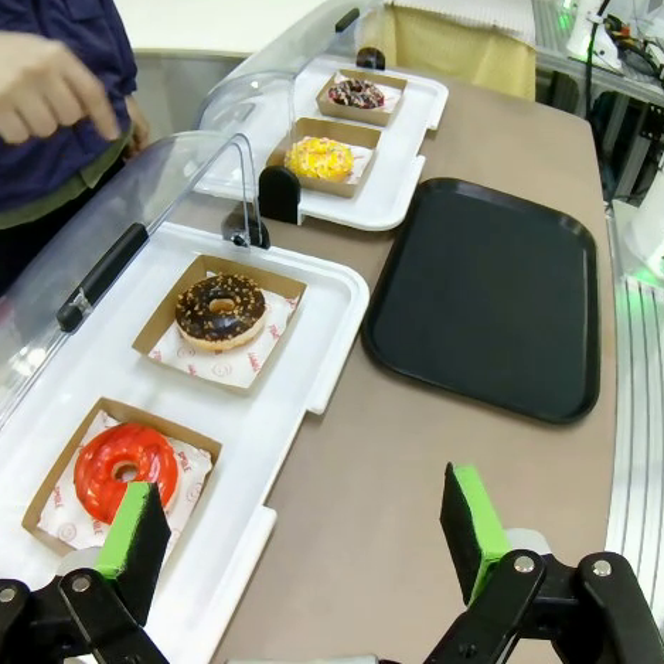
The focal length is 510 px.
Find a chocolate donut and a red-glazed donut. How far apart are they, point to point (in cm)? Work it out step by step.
Chocolate donut: at (221, 310), depth ≈ 52.0 cm
Red-glazed donut: at (126, 450), depth ≈ 41.8 cm
Difference in the image plane ≈ 14.3 cm
Depth difference = 52.0 - 41.8 = 10.2 cm
Distance = sqrt(difference in the image plane^2 + depth difference^2) = sqrt(14.3^2 + 10.2^2) = 17.6 cm
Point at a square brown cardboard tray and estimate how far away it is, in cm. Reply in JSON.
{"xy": [123, 412], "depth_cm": 45.4}
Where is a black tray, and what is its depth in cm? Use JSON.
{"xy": [484, 310], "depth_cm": 53.5}
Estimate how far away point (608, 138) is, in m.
1.252
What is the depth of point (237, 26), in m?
1.134
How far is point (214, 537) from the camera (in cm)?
40.1
